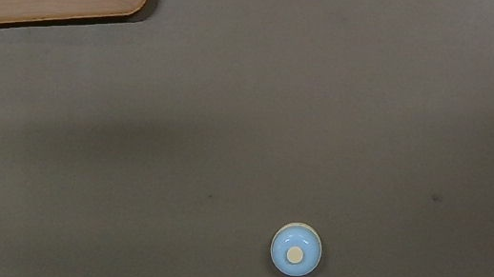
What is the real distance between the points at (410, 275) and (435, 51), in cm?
28.8
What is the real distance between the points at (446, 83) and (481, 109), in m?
0.06
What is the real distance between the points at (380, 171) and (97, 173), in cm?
36.3
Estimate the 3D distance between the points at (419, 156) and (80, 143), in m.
0.44
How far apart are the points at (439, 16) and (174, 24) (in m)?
0.35
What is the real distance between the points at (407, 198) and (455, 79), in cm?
16.5
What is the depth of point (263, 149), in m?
0.84
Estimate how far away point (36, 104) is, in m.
0.84
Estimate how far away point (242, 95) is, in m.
0.85
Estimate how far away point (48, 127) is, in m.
0.84
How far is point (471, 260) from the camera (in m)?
0.83
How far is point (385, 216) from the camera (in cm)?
83.7
